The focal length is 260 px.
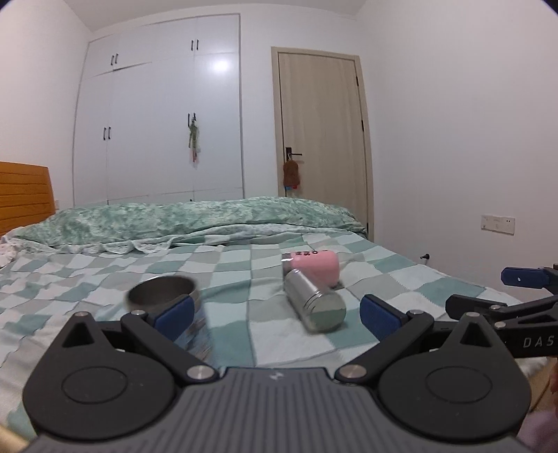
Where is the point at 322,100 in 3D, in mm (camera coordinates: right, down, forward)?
(423, -1253, 2224)

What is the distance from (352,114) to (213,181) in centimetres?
147.1

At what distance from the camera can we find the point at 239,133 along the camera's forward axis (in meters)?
2.157

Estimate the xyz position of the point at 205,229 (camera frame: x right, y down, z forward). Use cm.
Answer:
(-28.9, -1.3, 102.7)

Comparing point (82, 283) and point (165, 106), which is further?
point (165, 106)

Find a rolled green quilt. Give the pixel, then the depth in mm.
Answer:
(195, 220), 1054 mm

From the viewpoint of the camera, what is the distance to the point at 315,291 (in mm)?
369

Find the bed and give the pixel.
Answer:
[104, 265]

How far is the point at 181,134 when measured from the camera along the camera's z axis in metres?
2.077

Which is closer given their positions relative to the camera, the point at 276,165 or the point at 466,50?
the point at 466,50

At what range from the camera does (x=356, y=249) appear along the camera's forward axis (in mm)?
764

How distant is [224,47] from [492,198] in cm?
251.6

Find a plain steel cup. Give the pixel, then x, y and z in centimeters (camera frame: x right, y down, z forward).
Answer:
(315, 302), at (5.3, 9.8, 35.2)

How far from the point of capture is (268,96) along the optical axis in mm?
2149

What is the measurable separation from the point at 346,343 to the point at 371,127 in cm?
247.6

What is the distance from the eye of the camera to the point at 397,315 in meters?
0.101

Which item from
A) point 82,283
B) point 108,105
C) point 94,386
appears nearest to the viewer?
point 94,386

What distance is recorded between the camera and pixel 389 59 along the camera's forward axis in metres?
1.792

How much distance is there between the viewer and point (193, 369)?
61 millimetres

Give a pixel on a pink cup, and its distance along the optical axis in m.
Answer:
[317,265], 0.512 m

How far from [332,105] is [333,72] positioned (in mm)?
386

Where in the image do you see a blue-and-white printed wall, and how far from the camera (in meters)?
[163, 289], 0.264 meters
